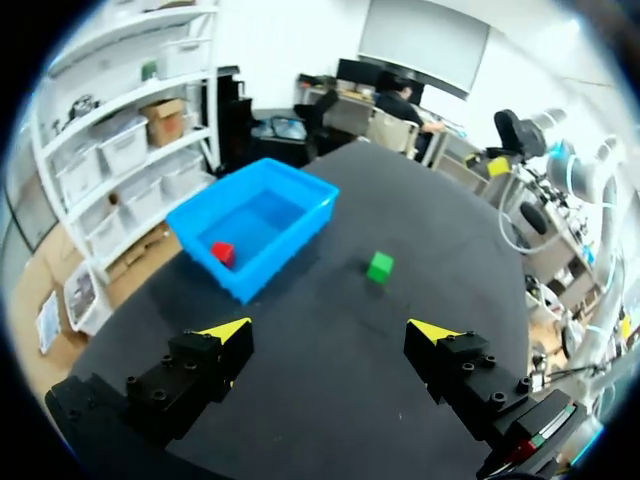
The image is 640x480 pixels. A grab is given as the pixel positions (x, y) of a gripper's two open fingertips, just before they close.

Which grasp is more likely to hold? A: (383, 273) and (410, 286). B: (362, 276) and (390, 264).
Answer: B

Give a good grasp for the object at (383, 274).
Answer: [[363, 263], [392, 277]]

